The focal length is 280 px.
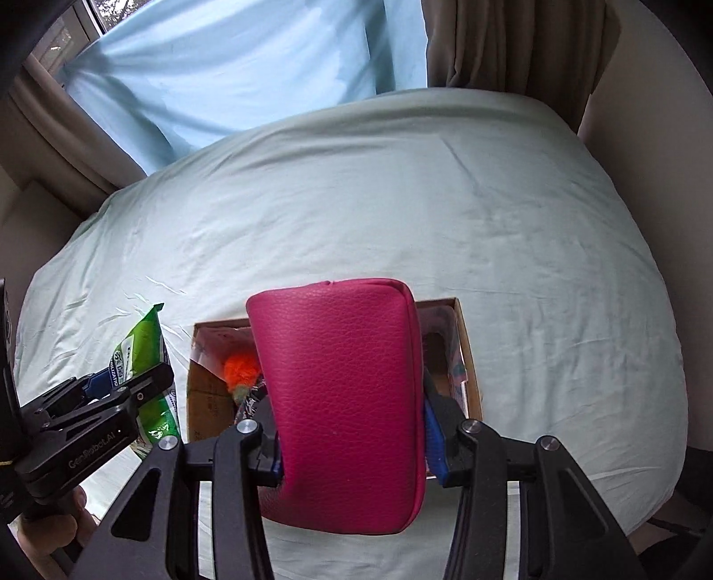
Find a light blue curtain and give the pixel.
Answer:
(232, 66)

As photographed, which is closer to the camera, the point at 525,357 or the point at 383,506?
the point at 383,506

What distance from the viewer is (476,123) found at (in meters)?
0.429

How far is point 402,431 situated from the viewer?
83 millimetres

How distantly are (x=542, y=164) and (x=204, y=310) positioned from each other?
0.638m

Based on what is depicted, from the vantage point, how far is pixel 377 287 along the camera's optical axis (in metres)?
0.090

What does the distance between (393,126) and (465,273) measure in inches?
13.24

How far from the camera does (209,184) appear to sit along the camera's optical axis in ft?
1.606

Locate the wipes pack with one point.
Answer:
(143, 349)

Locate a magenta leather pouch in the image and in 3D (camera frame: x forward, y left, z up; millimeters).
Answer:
[343, 392], at (84, 4, -28)

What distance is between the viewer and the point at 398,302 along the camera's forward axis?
0.294ft

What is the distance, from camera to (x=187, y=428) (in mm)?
220

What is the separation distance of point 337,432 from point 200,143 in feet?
3.421

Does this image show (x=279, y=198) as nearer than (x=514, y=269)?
No

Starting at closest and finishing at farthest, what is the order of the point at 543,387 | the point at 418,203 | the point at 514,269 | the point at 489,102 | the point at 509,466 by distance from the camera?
1. the point at 509,466
2. the point at 543,387
3. the point at 514,269
4. the point at 418,203
5. the point at 489,102

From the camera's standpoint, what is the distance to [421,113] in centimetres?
44.3

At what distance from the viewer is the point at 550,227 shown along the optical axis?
32.9 centimetres

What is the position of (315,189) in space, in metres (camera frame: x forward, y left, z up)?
(0.422, 0.068, 0.189)

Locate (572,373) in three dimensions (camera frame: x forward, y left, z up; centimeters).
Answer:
(25.3, -26.6, -8.6)

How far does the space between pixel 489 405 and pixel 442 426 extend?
23.2 centimetres
